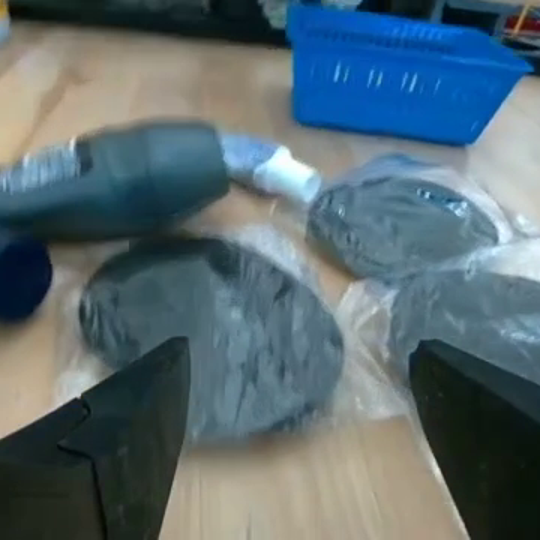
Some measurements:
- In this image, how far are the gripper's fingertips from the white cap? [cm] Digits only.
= 14.3
